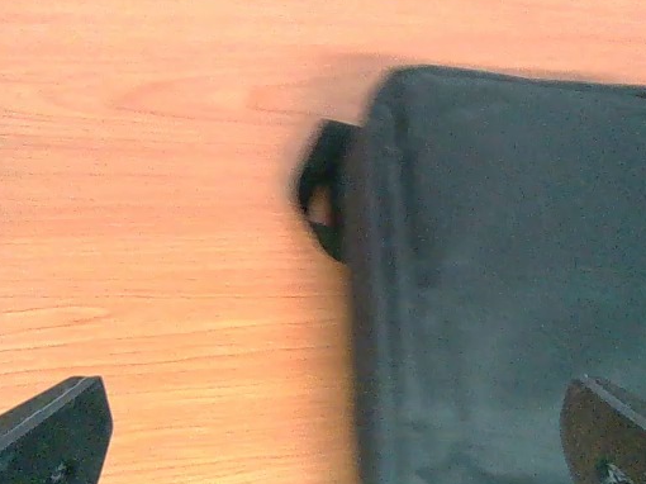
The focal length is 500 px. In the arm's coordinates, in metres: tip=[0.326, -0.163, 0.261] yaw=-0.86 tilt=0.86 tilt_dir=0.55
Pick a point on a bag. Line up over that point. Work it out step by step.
Bag: at (535, 233)
Where the gripper would land: (266, 436)
Gap right in the image ≈ 0.162 m
Gap up in the image ≈ 0.119 m
Image right, in the arm's axes = (cos(yaw), sin(yaw)) = (cos(-0.86), sin(-0.86)) = (0.652, -0.758)
Image up, in the arm's axes = (-sin(yaw), cos(yaw)) = (0.758, 0.652)
Move = gap right * image right + gap up * image up = 0.162 * (0.652, -0.758) + 0.119 * (0.758, 0.652) = (0.196, -0.045) m
New position = tip + move = (0.326, -0.163) + (0.196, -0.045) = (0.522, -0.208) m
Length of the move = sqrt(0.196^2 + (-0.045)^2) = 0.201 m
Lined up already (within 0.02 m)? 0.201 >= 0.02, so no
